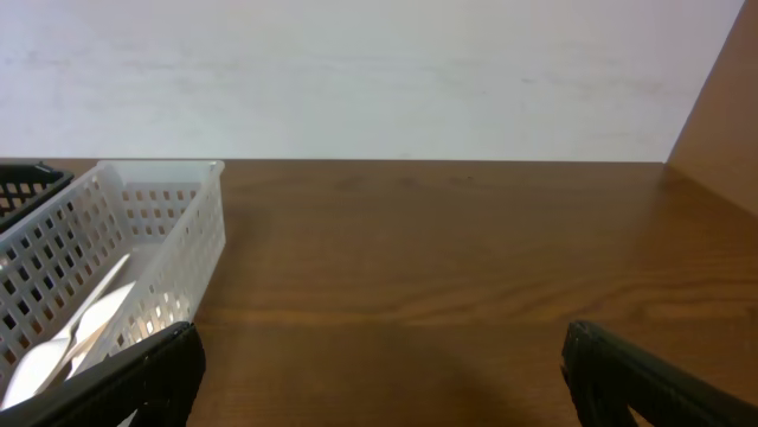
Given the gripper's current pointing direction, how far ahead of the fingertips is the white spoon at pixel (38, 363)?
around 12.4 centimetres
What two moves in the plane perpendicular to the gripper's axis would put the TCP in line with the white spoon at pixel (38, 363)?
left: 23.5 centimetres, down: 13.5 centimetres
